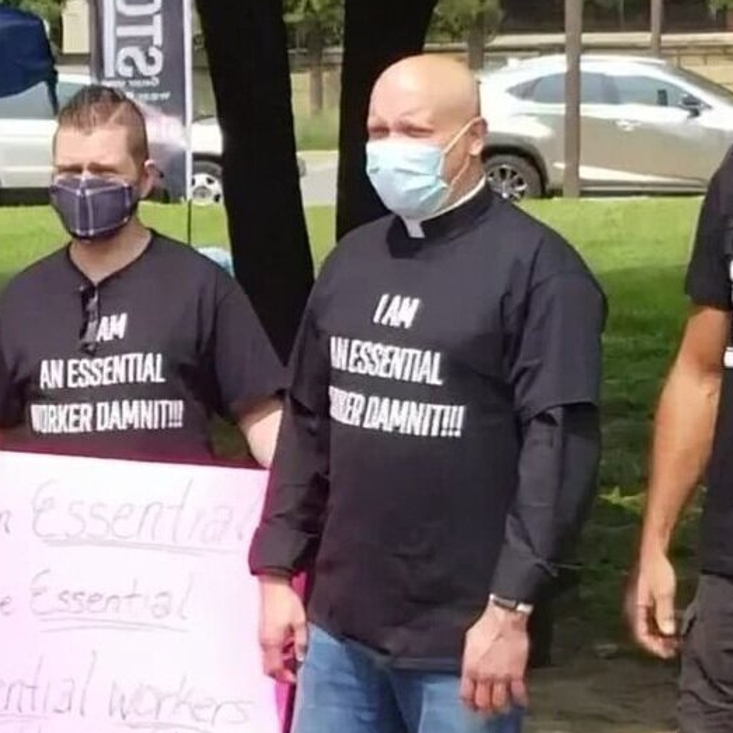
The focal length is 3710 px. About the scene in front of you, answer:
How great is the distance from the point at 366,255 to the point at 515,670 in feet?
2.63

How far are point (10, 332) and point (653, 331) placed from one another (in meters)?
14.8

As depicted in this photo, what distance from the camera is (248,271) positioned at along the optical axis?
13.4 meters

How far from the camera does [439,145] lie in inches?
241

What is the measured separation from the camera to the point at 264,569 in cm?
648

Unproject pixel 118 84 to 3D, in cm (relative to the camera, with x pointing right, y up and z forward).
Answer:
(-142, 161, 2122)

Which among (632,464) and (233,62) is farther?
(632,464)

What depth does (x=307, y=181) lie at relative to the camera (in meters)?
42.8

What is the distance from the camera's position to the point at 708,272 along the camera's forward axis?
6552 millimetres

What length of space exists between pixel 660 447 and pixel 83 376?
1.06 metres

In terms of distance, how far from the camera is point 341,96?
43.0ft

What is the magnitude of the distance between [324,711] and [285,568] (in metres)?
0.27

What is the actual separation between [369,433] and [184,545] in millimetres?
926

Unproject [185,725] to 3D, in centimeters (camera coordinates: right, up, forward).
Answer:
(-34, -67, 697)

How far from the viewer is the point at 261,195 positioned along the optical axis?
13.4 meters

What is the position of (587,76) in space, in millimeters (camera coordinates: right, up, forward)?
(2536, 3322, 42495)

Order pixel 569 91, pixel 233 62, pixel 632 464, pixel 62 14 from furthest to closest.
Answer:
pixel 62 14, pixel 569 91, pixel 632 464, pixel 233 62

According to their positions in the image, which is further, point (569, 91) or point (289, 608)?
point (569, 91)

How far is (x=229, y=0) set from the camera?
509 inches

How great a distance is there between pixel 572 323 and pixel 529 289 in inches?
3.9

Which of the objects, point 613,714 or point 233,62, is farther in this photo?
point 233,62

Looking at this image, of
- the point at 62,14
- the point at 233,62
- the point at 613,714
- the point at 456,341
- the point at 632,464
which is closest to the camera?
the point at 456,341

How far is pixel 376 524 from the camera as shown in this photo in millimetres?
6171
